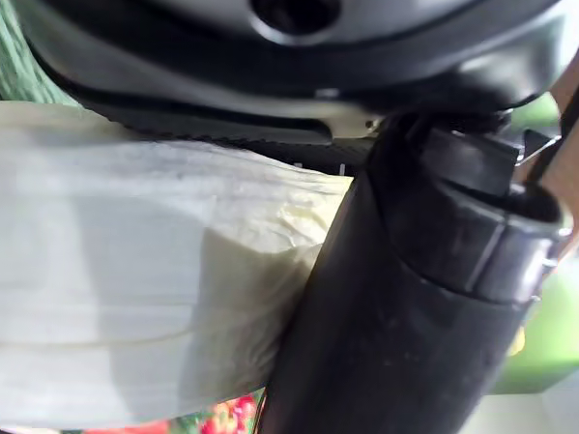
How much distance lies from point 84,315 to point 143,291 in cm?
1.4

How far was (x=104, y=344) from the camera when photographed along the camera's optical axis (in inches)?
2.84

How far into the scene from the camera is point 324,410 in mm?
59

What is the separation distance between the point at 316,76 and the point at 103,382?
0.083 m

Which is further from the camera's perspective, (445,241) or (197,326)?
(197,326)

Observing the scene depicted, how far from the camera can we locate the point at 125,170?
77 millimetres

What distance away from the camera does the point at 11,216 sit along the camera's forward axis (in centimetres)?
7.0

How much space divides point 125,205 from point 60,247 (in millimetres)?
17

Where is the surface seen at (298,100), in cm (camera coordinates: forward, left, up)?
(5.2, -0.2, 2.1)

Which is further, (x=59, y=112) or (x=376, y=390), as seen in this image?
(x=59, y=112)

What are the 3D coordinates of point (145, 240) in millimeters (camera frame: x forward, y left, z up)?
(75, 36, -6)

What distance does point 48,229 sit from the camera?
7.2 centimetres

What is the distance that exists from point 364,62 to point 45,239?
80 millimetres

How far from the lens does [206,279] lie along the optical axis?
0.076 metres

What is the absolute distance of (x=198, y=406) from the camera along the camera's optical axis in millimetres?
76

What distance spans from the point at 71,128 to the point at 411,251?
8.7 cm

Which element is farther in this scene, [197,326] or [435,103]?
[197,326]

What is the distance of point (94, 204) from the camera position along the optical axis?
75 millimetres

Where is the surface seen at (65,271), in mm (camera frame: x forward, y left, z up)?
(72, 53, -13)

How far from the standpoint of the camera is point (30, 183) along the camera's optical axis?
2.82 inches
